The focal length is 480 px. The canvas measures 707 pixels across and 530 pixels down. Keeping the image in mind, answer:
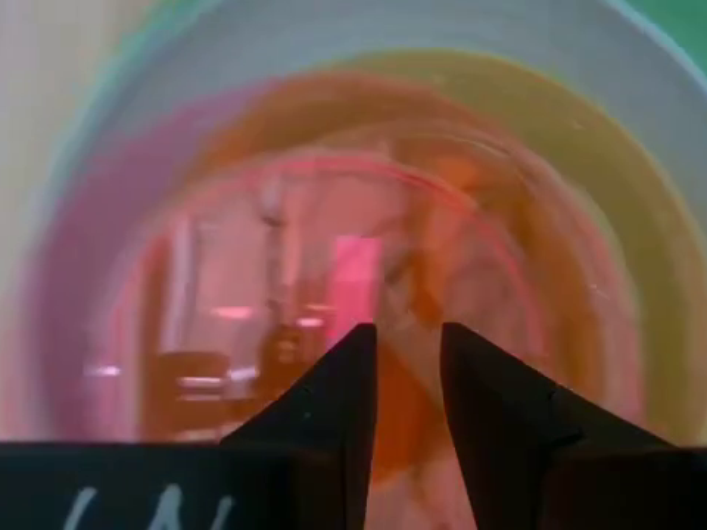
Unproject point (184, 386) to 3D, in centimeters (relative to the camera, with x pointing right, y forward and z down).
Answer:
(-4.8, 13.7, 3.5)

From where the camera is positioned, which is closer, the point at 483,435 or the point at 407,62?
the point at 483,435

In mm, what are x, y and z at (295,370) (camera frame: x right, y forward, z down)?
(-16, 133, 29)

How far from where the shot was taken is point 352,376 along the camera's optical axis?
0.253 ft

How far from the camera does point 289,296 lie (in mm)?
137

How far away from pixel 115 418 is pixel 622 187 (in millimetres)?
183

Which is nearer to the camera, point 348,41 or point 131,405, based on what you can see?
point 131,405

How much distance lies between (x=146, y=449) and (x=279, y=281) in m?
0.103

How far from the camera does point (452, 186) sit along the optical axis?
14.4 cm

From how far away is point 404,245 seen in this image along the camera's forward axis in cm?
13.7

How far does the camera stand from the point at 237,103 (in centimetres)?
17.2

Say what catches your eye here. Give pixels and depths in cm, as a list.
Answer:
- pink-red plate (258, 295): 13.8 cm

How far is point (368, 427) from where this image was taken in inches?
3.31

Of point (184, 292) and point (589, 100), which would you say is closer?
point (184, 292)

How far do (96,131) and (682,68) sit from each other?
217 millimetres

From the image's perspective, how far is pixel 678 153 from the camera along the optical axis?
0.542 feet

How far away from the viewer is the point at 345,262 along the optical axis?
13.6 cm

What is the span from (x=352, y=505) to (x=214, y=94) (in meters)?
0.155
